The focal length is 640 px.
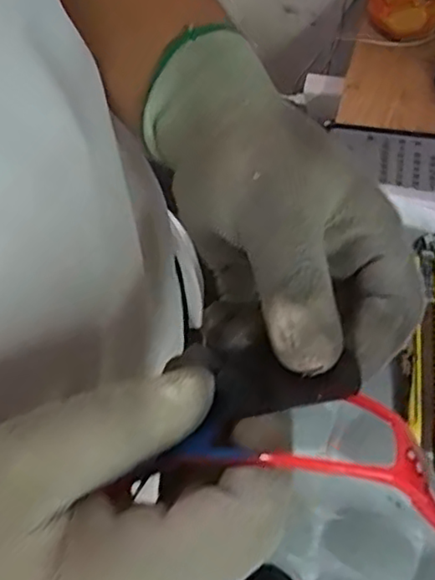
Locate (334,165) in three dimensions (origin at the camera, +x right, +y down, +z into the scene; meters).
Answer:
(0.045, -0.047, 0.240)

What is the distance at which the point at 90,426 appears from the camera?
20.2cm

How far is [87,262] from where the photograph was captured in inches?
11.40

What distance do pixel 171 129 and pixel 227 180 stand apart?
6.1 cm

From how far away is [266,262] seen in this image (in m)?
0.22

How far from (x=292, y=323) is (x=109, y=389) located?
60 mm

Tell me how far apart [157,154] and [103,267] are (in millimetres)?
57

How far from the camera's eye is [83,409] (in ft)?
0.67

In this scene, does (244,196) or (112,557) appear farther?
(244,196)

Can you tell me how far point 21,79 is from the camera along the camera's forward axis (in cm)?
23.7

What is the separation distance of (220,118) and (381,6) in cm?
50.1

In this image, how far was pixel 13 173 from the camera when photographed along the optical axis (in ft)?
0.82

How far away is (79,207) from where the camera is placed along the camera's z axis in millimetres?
281

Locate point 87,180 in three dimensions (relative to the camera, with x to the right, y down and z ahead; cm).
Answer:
(-5.6, -4.8, 28.1)

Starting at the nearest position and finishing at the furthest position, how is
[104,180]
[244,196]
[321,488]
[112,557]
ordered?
[112,557], [244,196], [104,180], [321,488]

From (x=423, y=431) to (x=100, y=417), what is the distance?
27.7 cm

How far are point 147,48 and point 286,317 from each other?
16.3cm

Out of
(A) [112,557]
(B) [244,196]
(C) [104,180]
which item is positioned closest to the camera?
(A) [112,557]

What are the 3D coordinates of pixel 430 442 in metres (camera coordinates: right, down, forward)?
(0.136, 0.095, 0.419)

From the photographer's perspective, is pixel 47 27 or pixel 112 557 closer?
pixel 112 557

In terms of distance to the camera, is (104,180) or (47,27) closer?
(47,27)

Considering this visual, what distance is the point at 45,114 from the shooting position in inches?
9.92

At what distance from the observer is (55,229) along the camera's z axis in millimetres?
273
